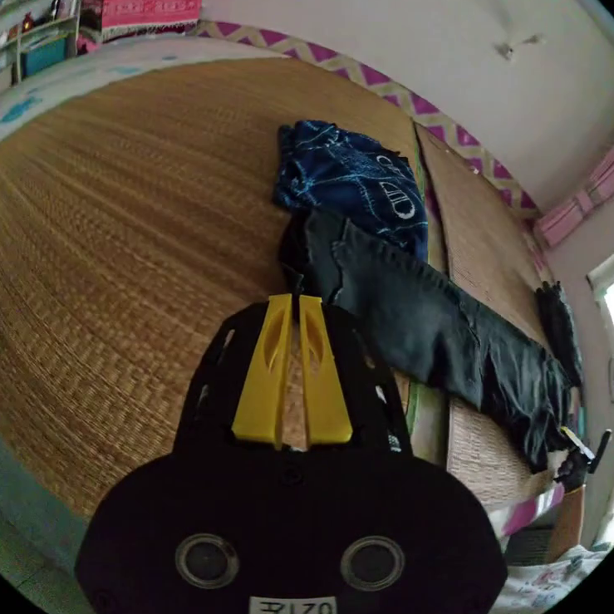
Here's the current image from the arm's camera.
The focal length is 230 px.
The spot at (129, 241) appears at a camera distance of 214 millimetres.
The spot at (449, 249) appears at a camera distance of 483 millimetres.
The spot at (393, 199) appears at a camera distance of 370 millimetres.
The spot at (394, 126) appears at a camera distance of 859 millimetres.
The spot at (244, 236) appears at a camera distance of 275 millimetres.
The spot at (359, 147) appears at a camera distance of 481 millimetres.
